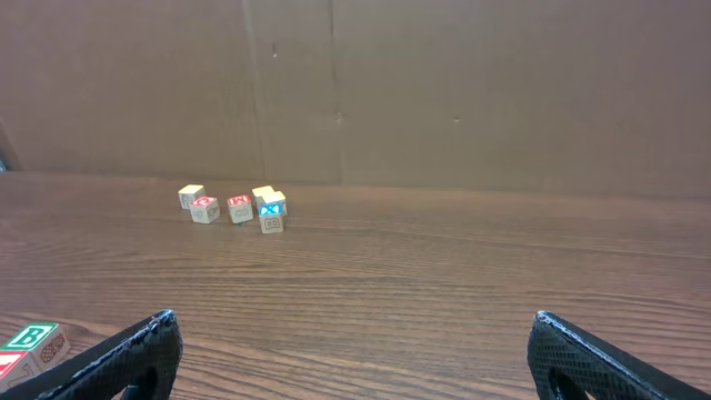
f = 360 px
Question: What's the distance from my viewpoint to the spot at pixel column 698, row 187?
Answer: 53.9 centimeters

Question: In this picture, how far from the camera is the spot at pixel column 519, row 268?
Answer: 41.3 centimeters

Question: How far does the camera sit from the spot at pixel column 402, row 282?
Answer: 40.0 centimeters

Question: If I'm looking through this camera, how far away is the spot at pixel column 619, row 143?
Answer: 53.8 centimeters

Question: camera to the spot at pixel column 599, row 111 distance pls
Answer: 52.6 centimeters

